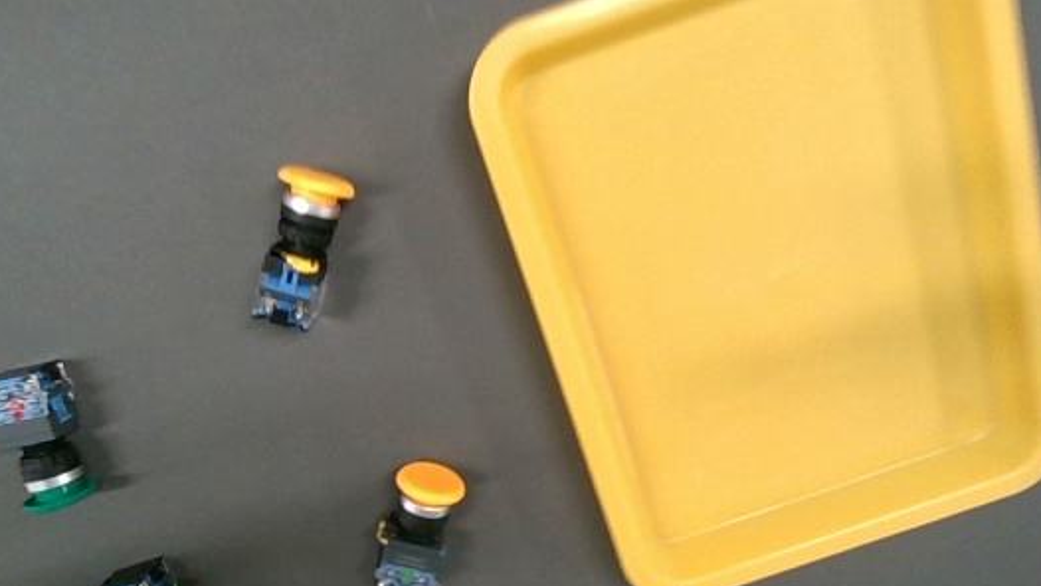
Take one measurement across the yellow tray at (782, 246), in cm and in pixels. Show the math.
Actual span ≈ 26.8 cm
Opposite edges: (541, 327), (1038, 161)
Span in pixels = sqrt((1038 - 541)^2 + (327 - 161)^2) = 524 px
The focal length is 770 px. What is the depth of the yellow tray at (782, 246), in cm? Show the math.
Distance = focal length * actual span / span in pixels = 770 * 26.8 / 524 = 39.4 cm
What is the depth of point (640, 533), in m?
0.438
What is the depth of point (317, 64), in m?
0.388
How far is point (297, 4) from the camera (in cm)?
38.0
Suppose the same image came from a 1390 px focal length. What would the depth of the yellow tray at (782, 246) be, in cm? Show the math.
Distance = focal length * actual span / span in pixels = 1390 * 26.8 / 524 = 71.1 cm
